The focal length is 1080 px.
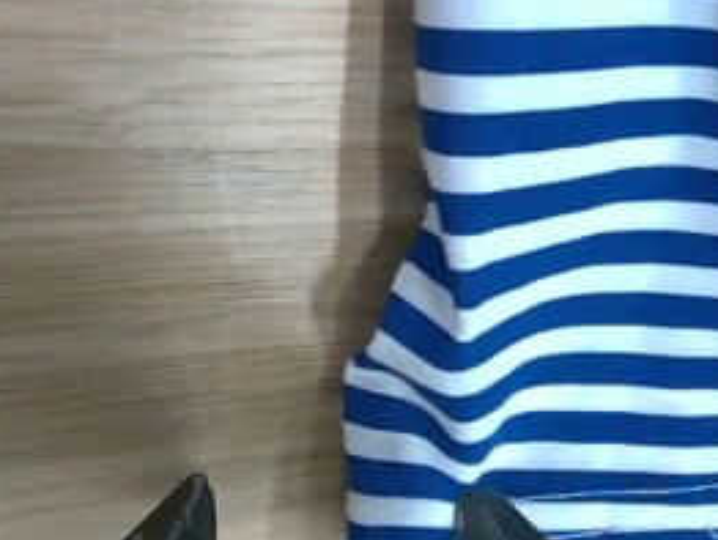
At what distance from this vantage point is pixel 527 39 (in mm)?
134

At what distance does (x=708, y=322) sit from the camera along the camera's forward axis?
16.3 centimetres

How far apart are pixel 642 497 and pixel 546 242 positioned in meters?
0.051

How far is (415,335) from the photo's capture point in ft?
0.477

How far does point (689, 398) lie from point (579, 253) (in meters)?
0.035

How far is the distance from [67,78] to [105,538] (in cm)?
6.4

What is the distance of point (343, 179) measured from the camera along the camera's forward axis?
146mm

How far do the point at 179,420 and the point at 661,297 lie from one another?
0.072m

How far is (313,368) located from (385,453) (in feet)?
0.052

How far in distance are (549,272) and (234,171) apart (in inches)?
1.76

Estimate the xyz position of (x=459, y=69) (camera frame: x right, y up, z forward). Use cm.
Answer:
(1.2, 2.4, 13.2)

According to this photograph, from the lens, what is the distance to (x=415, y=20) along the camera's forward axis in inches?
5.25

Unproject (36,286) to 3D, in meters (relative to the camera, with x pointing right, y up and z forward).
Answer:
(-0.039, -0.002, 0.132)

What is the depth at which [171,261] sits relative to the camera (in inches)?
5.47

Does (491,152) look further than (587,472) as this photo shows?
No

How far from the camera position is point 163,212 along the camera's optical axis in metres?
0.136

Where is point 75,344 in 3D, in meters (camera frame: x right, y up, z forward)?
(-0.036, -0.010, 0.137)

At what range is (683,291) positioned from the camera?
0.160 m

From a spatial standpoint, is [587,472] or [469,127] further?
[587,472]

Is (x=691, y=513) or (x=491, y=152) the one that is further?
(x=691, y=513)

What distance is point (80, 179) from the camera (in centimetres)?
13.0
